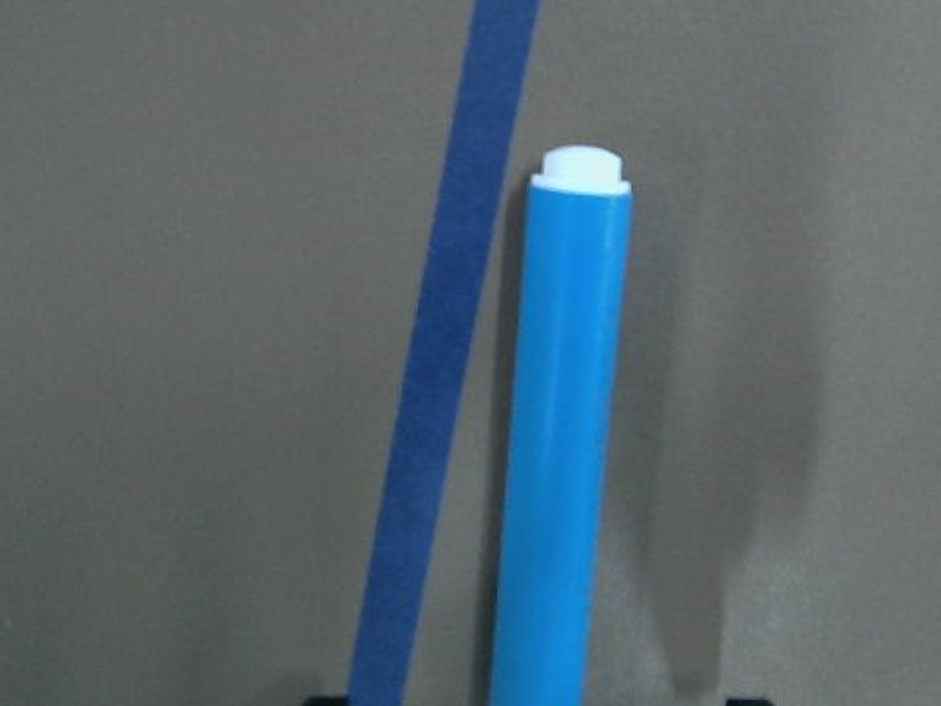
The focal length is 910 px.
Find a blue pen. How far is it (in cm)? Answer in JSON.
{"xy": [580, 194], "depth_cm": 13.6}
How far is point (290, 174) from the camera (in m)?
0.149
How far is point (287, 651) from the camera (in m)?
0.160
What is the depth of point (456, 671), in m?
0.160
